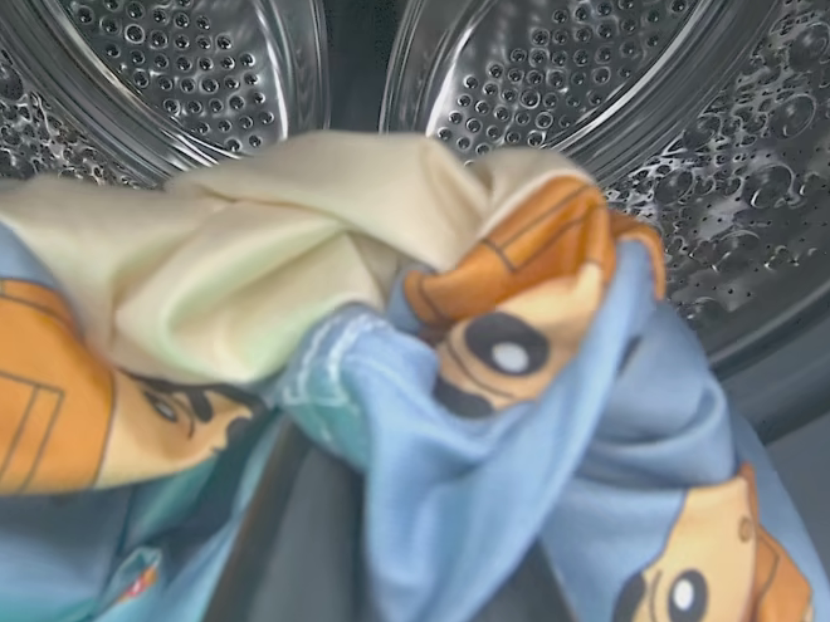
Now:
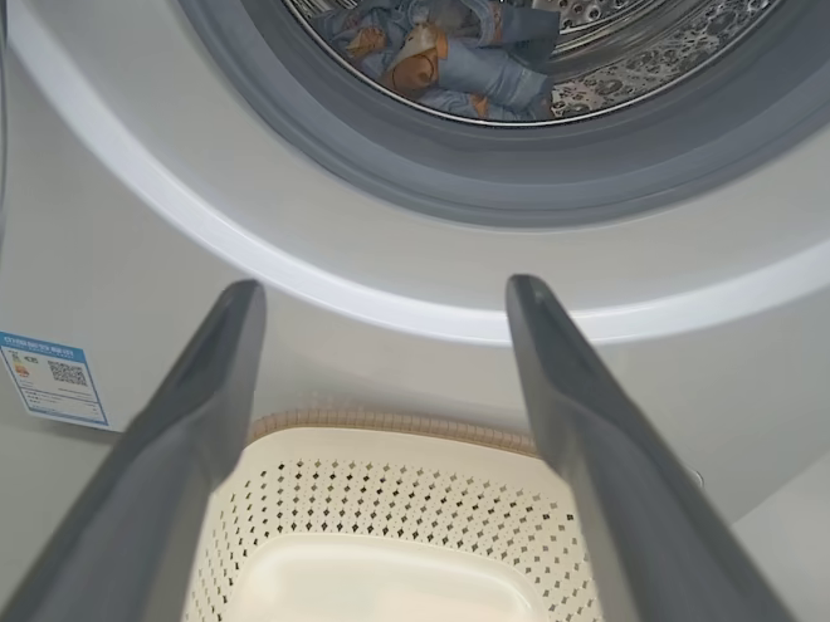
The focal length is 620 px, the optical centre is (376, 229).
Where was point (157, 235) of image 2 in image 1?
out of view
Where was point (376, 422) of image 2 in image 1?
out of view
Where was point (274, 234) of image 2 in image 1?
out of view
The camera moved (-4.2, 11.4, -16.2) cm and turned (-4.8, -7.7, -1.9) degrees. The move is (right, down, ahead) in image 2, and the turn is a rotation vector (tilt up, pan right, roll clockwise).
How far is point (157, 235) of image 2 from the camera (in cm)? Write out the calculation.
Match in image 1: out of view, so can't triangulate
Estimated depth ≈ 32.5 cm
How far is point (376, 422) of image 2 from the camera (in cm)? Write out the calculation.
Match in image 1: out of view, so can't triangulate
Estimated depth ≈ 39.1 cm
